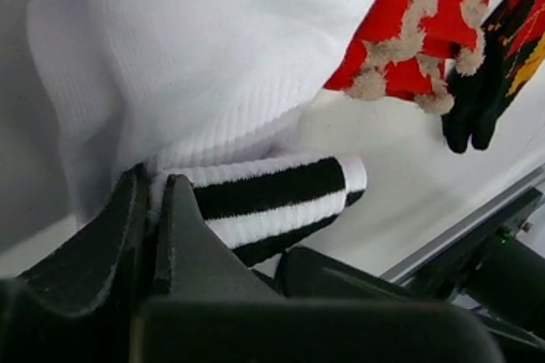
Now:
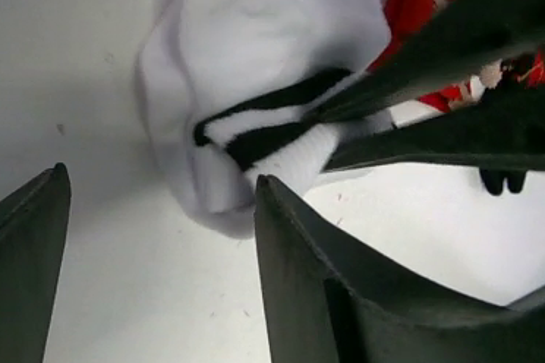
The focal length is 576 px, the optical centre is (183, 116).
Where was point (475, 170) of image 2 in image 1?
[438, 122]
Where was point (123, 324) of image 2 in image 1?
out of view
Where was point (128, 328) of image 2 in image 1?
out of view
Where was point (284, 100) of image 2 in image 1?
moved
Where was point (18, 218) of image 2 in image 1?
on the gripper
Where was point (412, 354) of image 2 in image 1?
on the gripper
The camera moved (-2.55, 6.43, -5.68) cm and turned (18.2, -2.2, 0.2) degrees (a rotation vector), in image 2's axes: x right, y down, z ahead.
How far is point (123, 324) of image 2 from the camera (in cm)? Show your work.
Same point in image 1: out of view, so can't triangulate
Depth ~ 20.0 cm
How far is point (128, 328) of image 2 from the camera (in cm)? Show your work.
Same point in image 1: out of view, so can't triangulate
Depth ~ 20.3 cm
